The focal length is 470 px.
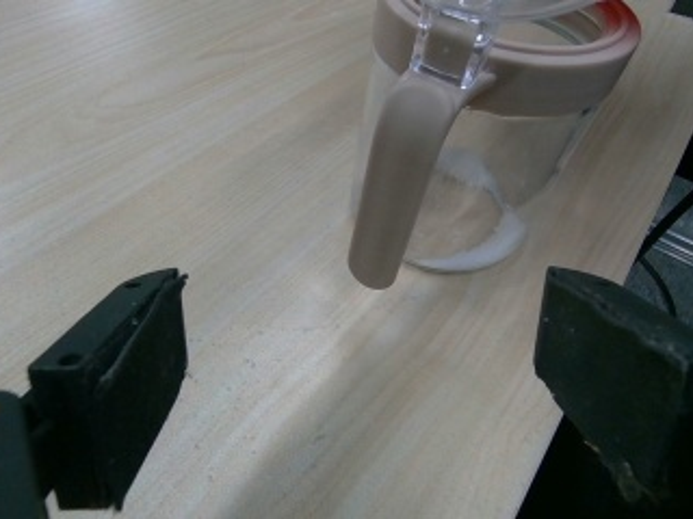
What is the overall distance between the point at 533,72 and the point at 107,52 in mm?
254

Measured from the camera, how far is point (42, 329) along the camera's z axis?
0.516ft

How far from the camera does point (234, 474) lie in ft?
0.447

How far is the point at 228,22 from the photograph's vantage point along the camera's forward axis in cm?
31.2

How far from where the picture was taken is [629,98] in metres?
0.304

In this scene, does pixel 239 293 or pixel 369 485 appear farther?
pixel 239 293

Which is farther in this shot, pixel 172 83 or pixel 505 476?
pixel 172 83

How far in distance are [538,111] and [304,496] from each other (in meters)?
0.128

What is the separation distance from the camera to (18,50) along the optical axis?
0.265 m

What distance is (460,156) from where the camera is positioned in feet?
0.492

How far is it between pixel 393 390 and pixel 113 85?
0.222 meters

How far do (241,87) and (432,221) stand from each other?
155mm

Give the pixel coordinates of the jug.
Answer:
(473, 130)

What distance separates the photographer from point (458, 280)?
0.193m

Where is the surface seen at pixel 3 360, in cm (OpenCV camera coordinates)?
(-11.3, 3.3, 14.9)

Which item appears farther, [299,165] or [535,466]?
[299,165]

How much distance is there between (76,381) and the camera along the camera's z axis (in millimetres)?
60

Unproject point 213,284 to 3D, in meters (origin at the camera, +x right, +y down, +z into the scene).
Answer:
(-0.051, 0.010, 0.178)
